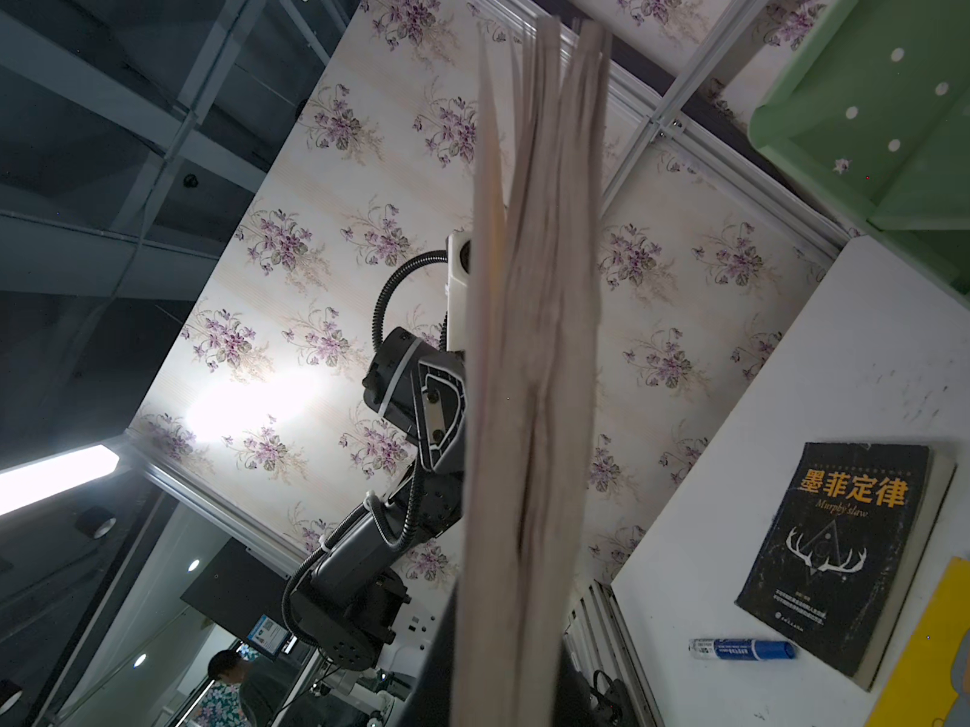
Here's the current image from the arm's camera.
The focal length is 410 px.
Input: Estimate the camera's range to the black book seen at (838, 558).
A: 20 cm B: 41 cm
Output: B: 41 cm
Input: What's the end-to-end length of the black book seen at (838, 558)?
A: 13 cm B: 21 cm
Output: B: 21 cm
